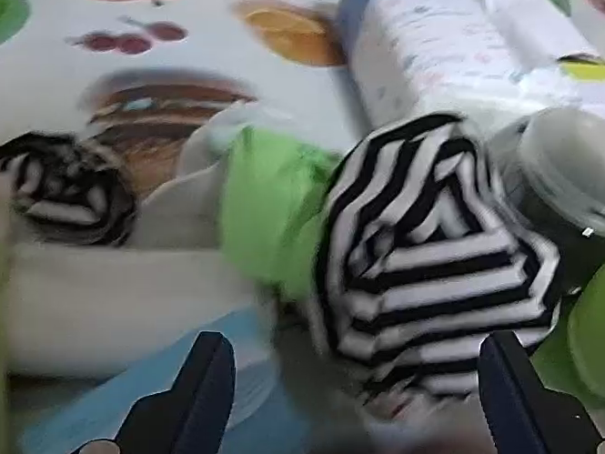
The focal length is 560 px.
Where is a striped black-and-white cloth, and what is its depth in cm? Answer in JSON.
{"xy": [428, 264], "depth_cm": 14.7}
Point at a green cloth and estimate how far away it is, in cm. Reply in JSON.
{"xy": [276, 186], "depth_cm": 18.1}
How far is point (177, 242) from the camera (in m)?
0.210
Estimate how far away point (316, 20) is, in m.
0.367
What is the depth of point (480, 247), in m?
0.150
